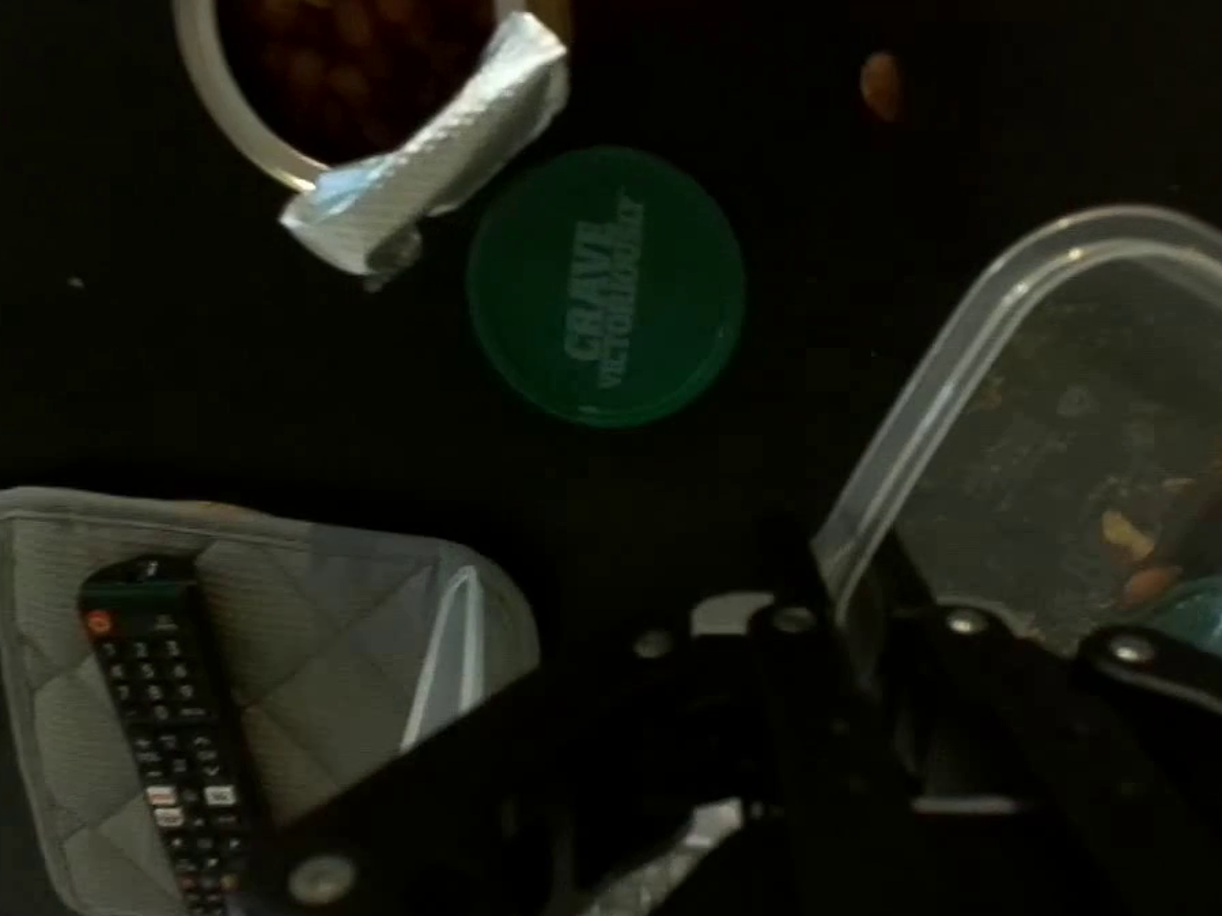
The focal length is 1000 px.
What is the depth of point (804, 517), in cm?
34.2
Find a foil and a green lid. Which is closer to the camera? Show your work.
Foil: pixel (351, 219), depth ≈ 23.1 cm
Green lid: pixel (605, 260), depth ≈ 31.1 cm
Comparison: 23.1 < 31.1
Closer: foil
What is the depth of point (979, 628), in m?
0.133
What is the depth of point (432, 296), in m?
0.327
